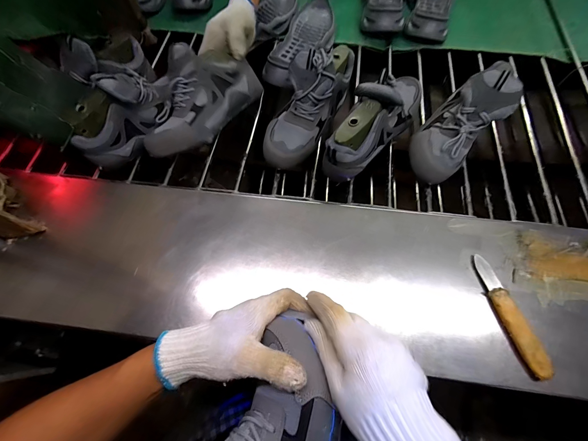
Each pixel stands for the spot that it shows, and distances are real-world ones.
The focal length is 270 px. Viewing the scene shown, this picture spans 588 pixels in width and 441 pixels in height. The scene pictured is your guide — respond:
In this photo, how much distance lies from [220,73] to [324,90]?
194 millimetres

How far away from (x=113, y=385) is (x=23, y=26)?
1.965ft

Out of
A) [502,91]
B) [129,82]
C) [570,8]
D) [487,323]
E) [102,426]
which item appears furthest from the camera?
[570,8]

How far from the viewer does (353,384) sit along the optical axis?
0.230 metres

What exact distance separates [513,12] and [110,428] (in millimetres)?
1115

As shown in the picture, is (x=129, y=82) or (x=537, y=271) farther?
(x=129, y=82)

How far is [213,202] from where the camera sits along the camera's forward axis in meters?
0.453

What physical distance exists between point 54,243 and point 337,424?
19.07 inches

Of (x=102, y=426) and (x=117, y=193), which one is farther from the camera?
(x=117, y=193)

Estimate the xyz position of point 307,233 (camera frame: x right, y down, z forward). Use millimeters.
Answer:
(22, 20, 425)

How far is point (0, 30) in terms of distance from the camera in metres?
0.425

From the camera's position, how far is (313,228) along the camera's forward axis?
16.79 inches

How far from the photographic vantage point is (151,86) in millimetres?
506

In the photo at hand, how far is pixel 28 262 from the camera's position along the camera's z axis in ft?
1.370

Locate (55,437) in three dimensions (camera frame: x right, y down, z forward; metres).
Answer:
(-0.216, 0.197, 0.242)

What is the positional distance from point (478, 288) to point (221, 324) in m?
0.359

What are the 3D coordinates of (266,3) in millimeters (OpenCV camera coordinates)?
(-71, -563, 692)

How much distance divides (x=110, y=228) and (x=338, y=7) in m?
0.766

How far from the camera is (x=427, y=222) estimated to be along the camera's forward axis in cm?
42.3

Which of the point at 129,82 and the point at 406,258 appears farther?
the point at 129,82

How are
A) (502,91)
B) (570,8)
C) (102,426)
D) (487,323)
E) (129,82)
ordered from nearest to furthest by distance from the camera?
(102,426) < (487,323) < (502,91) < (129,82) < (570,8)

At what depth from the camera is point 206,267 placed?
40.7cm

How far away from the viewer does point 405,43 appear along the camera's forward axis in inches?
26.23
